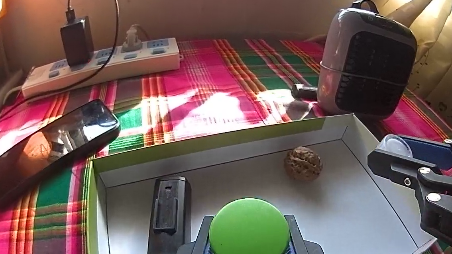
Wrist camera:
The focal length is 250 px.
toward the green lid, the camera-relative depth direction for the phone: closer
the location of the walnut at (302, 163) relative to the phone at (89, 127), in camera left/right, up/down, forward/back: 203 millimetres to the right, 36 millimetres down and 19 millimetres back
Moving the green lid over to the phone requires a horizontal shift in the frame to the left.
